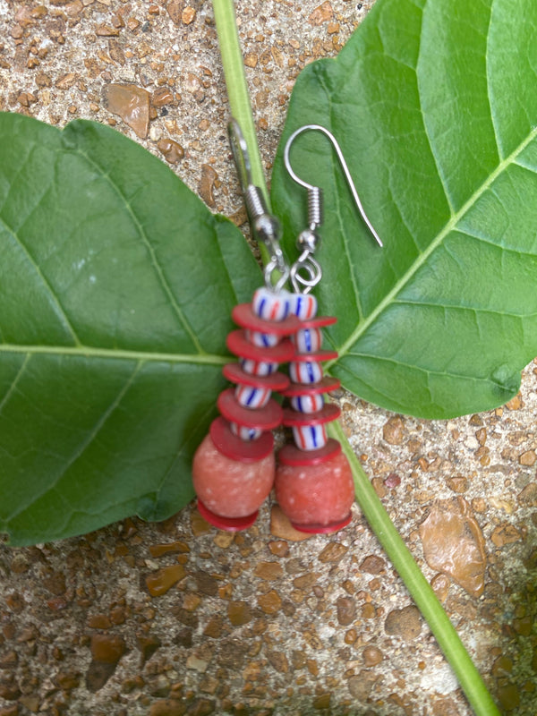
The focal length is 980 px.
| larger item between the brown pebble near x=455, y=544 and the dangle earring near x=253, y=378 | The dangle earring |
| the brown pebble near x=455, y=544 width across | 1 cm |
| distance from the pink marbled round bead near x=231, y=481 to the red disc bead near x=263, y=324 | 2 cm |
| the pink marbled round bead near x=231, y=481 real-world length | 1 cm |
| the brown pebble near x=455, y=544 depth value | 16 cm |
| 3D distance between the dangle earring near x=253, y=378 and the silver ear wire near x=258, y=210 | 3 cm |
